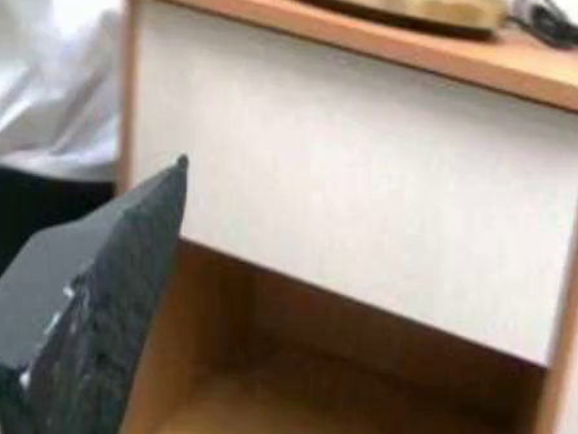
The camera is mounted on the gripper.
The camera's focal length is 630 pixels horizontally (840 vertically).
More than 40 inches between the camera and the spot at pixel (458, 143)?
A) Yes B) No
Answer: B
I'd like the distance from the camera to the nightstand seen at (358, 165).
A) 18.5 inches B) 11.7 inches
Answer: A
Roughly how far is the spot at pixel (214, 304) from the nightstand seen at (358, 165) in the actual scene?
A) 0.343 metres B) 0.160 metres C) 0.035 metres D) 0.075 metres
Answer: A
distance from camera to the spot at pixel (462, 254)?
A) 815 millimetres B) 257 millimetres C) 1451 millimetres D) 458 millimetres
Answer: D
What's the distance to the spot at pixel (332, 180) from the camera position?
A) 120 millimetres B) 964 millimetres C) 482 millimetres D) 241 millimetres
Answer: C
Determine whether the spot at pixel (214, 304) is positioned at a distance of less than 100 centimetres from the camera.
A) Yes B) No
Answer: A
